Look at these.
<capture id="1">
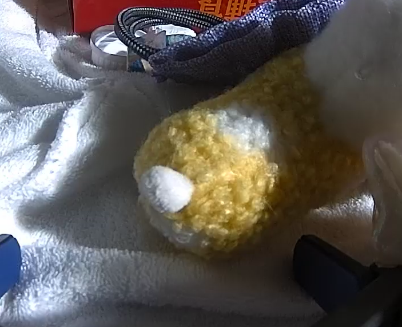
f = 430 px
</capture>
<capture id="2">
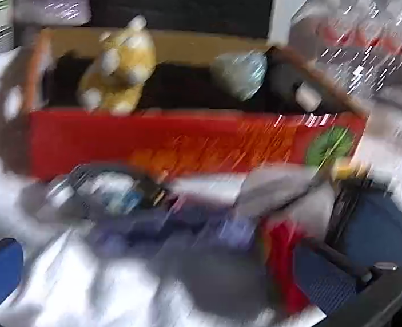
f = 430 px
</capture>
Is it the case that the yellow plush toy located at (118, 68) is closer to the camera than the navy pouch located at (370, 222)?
no
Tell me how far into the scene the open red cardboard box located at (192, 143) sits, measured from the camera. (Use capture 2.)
35.7 centimeters
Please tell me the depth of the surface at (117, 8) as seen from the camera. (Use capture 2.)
57.0 centimeters
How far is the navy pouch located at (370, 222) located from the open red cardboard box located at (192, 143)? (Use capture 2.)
16.3 centimeters
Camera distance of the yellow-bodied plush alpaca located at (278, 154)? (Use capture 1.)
12.1 centimeters
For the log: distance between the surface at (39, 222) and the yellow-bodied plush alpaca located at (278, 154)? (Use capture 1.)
8.5 centimeters
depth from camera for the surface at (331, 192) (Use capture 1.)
13.0 centimeters
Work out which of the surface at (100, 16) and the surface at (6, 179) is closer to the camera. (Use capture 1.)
the surface at (6, 179)
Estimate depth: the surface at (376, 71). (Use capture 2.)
73.1 centimeters
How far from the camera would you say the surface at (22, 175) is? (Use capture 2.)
34.5 centimeters
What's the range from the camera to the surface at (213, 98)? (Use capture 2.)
49.3 centimeters
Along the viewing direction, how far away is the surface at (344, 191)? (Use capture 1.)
13.2 centimeters
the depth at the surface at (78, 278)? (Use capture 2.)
23.1 centimeters
